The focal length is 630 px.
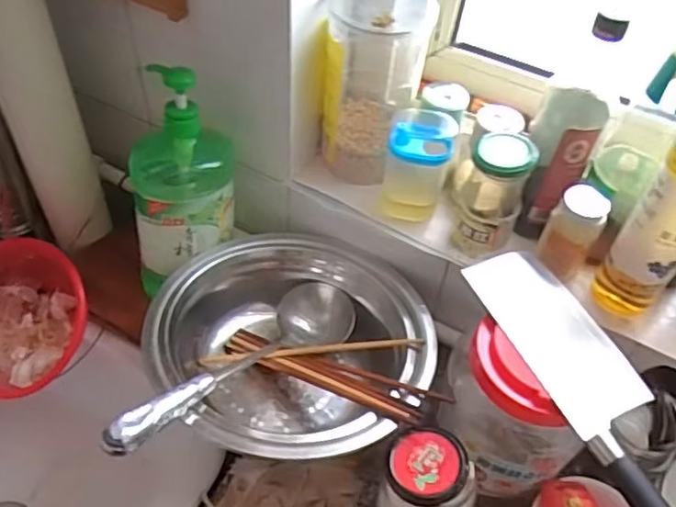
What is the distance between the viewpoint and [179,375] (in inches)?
23.17

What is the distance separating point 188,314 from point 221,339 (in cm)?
5.1

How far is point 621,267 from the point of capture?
0.58 metres

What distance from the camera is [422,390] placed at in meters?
0.59

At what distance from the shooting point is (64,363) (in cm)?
68.2

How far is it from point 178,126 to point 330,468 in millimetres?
372

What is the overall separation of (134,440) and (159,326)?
5.72 inches

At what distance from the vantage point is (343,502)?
24.46 inches

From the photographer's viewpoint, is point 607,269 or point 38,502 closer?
point 607,269

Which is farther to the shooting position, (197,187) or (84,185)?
(84,185)

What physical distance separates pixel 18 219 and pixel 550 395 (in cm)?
63.4

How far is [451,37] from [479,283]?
0.29 meters

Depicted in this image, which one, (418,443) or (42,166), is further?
(42,166)

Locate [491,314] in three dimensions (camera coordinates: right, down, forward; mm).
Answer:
(135, 53, 552)

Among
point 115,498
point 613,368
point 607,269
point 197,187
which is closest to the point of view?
point 613,368

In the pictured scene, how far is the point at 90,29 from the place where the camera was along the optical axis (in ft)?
2.11

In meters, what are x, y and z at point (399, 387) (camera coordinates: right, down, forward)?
(0.059, 0.126, 0.596)

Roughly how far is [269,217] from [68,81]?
0.850ft

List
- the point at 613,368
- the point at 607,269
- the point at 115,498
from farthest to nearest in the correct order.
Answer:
the point at 115,498, the point at 607,269, the point at 613,368

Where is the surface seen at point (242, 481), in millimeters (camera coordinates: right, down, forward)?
(-94, 225, 621)

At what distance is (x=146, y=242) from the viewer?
68.8 cm

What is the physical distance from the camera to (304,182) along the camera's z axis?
692 millimetres

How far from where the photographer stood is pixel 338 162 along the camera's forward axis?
0.69 metres
